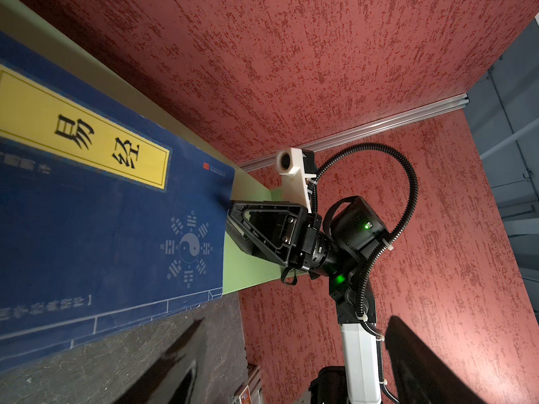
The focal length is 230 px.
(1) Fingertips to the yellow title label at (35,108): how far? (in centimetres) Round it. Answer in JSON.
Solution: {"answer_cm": 15}
